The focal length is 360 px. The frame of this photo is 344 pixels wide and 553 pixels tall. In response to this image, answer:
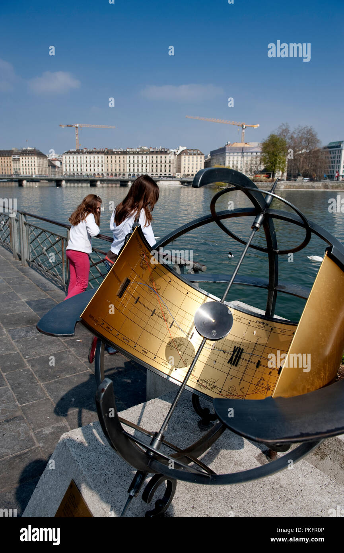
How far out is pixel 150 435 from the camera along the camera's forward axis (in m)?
1.53

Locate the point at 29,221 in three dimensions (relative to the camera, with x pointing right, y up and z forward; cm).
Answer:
(-891, 346, 2219)

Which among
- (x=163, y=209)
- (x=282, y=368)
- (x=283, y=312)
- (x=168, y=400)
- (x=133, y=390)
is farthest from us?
(x=163, y=209)

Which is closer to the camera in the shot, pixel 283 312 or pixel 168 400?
pixel 168 400

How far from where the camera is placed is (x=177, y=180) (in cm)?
7325

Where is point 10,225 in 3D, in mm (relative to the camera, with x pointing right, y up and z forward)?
(-3860, 1219, 8477)

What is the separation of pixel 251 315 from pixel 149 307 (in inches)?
24.4

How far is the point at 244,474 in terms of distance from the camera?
139 centimetres

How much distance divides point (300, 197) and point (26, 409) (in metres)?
51.0

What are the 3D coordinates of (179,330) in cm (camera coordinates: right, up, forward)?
(4, -30, 201)

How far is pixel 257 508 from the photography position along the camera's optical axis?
1.63 metres

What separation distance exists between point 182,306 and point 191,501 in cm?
97

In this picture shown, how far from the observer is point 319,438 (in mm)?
979

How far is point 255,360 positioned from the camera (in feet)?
6.42

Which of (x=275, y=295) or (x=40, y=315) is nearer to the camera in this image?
(x=275, y=295)

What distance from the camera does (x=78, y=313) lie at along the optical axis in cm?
191

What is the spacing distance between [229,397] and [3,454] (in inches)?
66.1

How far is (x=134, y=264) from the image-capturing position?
6.06ft

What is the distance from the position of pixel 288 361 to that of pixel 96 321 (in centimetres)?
88

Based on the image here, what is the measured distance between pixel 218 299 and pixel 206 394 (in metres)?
0.58

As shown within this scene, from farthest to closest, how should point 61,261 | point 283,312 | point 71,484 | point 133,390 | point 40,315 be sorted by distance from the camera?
point 283,312
point 61,261
point 40,315
point 133,390
point 71,484

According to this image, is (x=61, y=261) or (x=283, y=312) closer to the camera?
(x=61, y=261)

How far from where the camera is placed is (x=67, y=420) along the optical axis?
2.83 m
